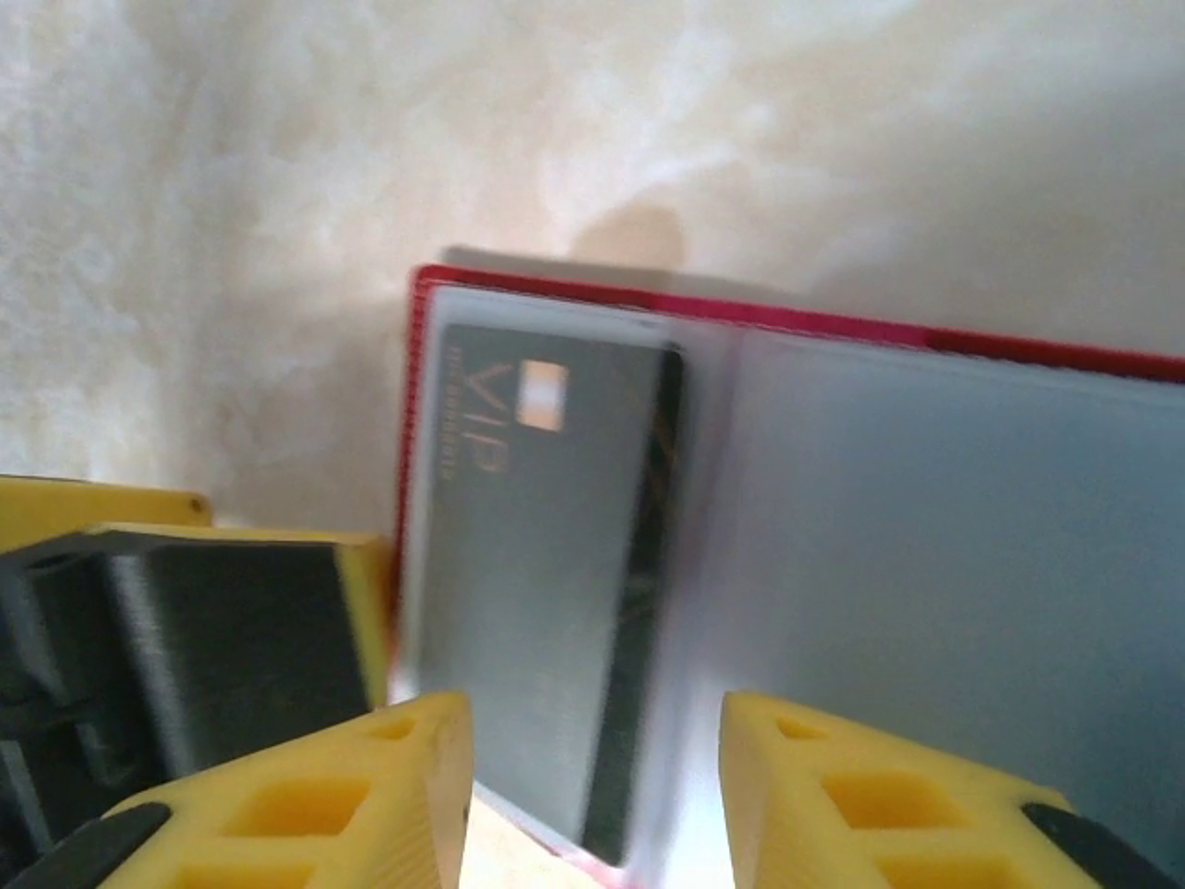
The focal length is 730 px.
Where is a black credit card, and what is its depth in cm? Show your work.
Position in the image: (558, 426)
Endpoints: (509, 802), (561, 336)
Size in pixels = sqrt((561 - 509)^2 + (802 - 336)^2) = 469 px
Physical size ≈ 8.6 cm
Distance = focal length * physical size / size in pixels = 730 * 8.6 / 469 = 13.4 cm
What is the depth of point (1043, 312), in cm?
8.6
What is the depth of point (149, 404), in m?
0.261
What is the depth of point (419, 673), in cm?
14.8
